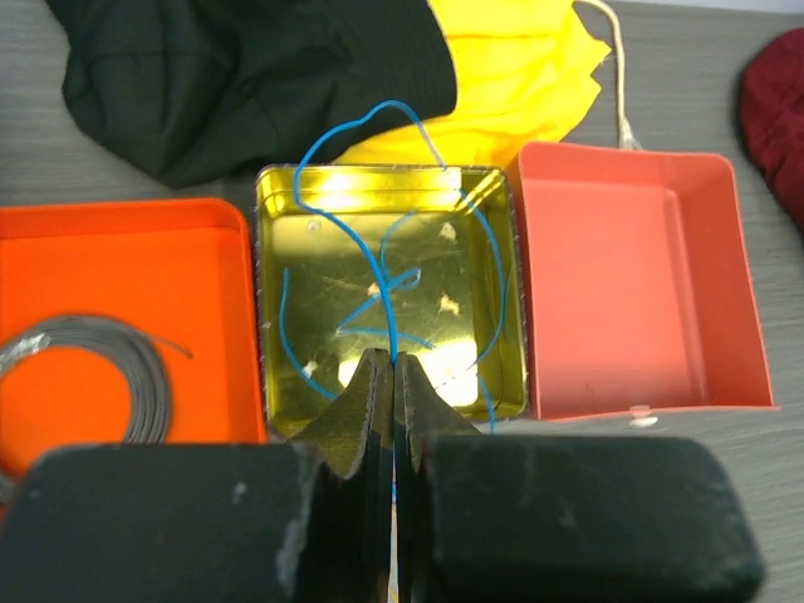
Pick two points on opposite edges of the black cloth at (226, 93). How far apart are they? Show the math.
Physical size ≈ 26.2 cm
Opposite edges: (63, 93), (456, 93)
Size in pixels = 456 − 63 = 393 px
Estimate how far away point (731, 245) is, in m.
0.38
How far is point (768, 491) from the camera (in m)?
0.41
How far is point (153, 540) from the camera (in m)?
0.03
